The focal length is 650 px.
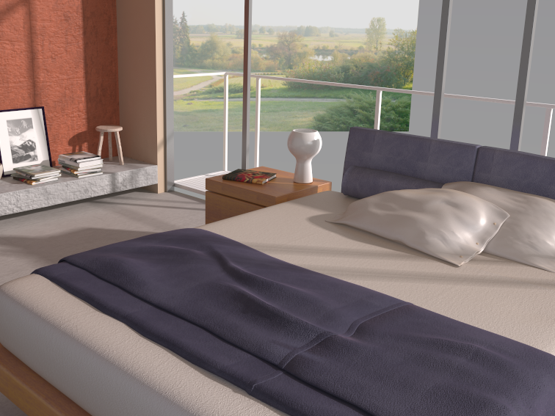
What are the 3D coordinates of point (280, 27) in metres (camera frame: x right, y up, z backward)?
(0.11, 6.25, -22.31)

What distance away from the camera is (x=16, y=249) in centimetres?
449

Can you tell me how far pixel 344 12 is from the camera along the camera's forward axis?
22.5 metres

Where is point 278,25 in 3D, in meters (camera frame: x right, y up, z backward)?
(0.04, 6.31, -22.28)

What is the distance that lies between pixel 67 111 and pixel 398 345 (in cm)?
451

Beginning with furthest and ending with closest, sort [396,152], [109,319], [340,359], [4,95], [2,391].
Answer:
[4,95] → [396,152] → [2,391] → [109,319] → [340,359]

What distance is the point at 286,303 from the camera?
2381mm

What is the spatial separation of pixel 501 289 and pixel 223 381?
1303mm

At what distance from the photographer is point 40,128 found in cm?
556

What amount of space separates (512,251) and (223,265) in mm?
1319

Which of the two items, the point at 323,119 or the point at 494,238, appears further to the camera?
the point at 323,119

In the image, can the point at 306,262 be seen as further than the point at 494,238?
No

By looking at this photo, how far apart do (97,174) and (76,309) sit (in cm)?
336

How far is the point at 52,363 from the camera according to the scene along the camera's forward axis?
7.33 feet

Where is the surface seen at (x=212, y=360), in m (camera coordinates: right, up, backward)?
(-0.20, -0.46, -1.99)

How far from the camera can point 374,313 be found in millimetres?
2350

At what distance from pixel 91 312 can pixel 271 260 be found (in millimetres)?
835

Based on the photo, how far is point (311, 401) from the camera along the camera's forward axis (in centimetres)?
181

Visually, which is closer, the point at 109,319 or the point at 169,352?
the point at 169,352

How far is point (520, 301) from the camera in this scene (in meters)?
2.56

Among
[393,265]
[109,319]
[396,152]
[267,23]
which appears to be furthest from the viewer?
[267,23]

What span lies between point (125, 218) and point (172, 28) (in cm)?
177

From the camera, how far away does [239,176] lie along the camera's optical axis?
169 inches
